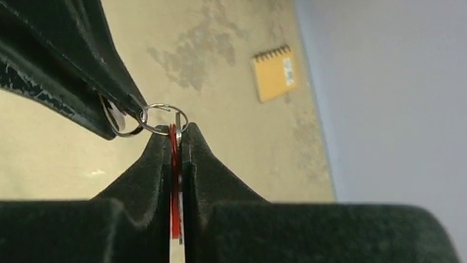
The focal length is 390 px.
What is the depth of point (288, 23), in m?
0.75
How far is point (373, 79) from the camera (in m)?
0.71
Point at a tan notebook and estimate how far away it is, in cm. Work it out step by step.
Pixel: (274, 65)
Edges: (267, 51), (281, 94)
Size in pixels = √((281 - 267)² + (94 - 51)²) = 45 px
Real size ≈ 8.5 cm
Distance from the camera = focal length · real size / size in pixels = 390 · 8.5 / 45 = 73.7 cm
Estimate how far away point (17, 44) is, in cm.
11.3
